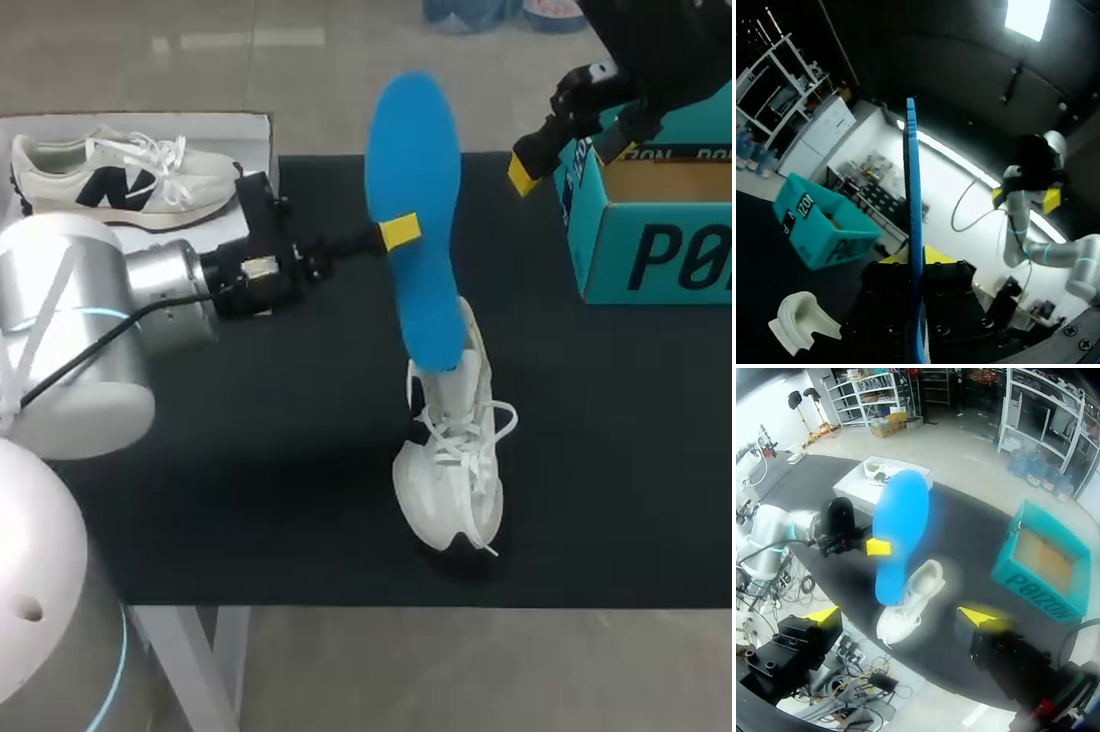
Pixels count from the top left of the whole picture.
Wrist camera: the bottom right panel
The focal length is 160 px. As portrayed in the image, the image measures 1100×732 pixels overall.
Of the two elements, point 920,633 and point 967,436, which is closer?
point 920,633

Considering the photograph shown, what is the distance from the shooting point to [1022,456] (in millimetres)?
1533

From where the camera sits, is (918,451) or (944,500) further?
(918,451)

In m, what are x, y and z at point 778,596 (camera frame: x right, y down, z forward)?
(-1.564, 0.529, 1.253)

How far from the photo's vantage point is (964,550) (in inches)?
22.32

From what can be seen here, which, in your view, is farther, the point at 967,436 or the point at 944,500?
the point at 967,436

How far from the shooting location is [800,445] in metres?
2.819

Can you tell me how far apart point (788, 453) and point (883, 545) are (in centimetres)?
245.2

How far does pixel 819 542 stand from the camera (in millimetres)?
286

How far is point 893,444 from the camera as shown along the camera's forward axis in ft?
7.829

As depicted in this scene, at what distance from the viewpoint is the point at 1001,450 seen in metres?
2.184

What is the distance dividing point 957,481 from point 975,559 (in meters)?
1.557

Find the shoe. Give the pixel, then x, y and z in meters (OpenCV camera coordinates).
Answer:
(910, 611), at (-0.017, 0.161, 0.402)

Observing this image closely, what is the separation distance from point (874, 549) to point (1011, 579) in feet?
1.400

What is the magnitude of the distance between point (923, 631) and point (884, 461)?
768 millimetres

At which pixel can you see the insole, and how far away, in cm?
(899, 534), 24.5 cm

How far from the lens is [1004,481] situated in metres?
1.799

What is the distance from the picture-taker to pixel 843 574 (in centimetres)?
55.5

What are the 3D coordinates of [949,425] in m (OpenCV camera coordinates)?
(0.791, -2.773, 2.737)
